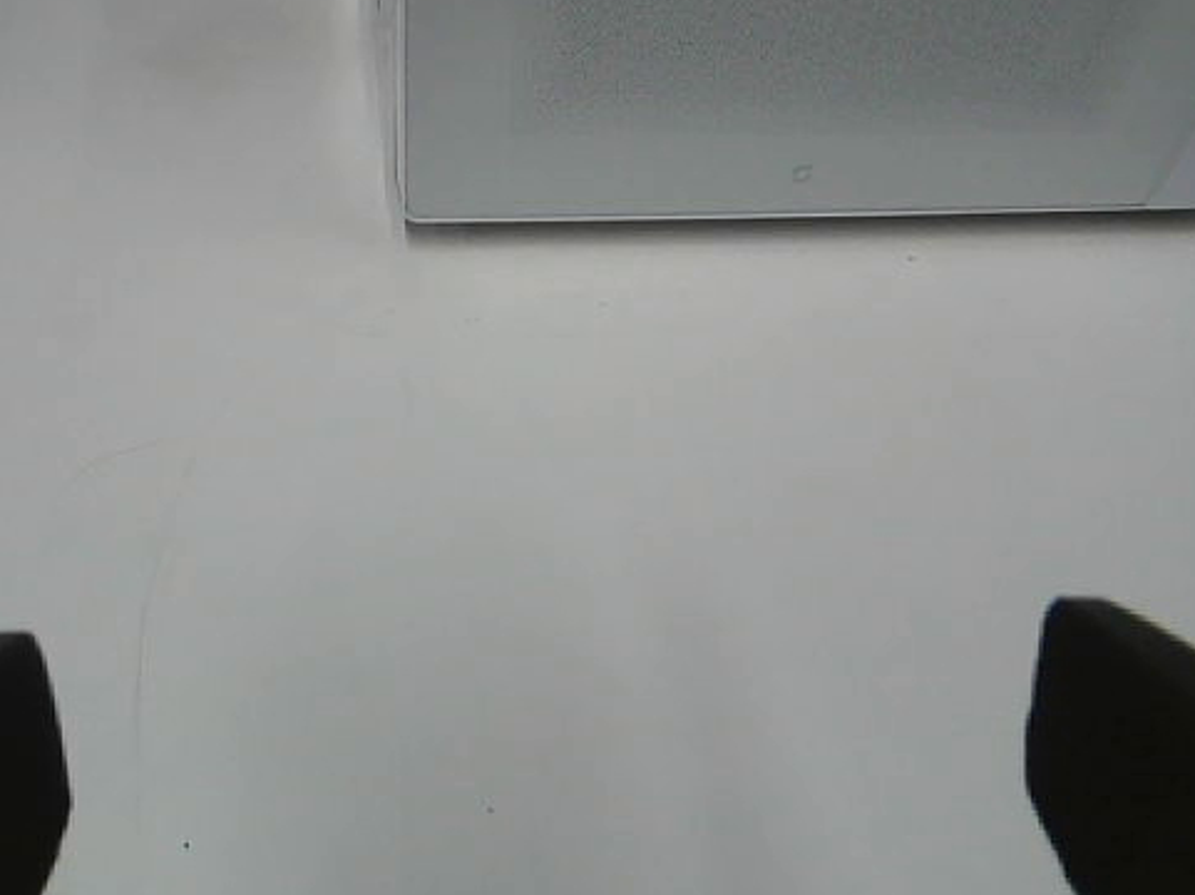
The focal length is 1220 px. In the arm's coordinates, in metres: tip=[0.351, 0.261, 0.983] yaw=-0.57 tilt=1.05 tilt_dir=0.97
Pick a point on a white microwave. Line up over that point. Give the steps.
White microwave: pixel (803, 55)
Where the gripper would land: below the image
Offset right in the image ~ 0.113 m
Offset up in the image ~ 0.372 m
Image right, in the arm's axes = (cos(yaw), sin(yaw)) = (cos(-0.57), sin(-0.57)) = (0.842, -0.540)
Image up, in the arm's axes = (-sin(yaw), cos(yaw)) = (0.540, 0.842)
Move = offset right * image right + offset up * image up = 0.113 * (0.842, -0.540) + 0.372 * (0.540, 0.842) = (0.296, 0.252) m
New position = tip + move = (0.351, 0.261) + (0.296, 0.252) = (0.647, 0.513) m
Length of the move = sqrt(0.296**2 + 0.252**2) = 0.389 m
Lined up to begin with (within 0.02 m)? 0.389 >= 0.02, so no
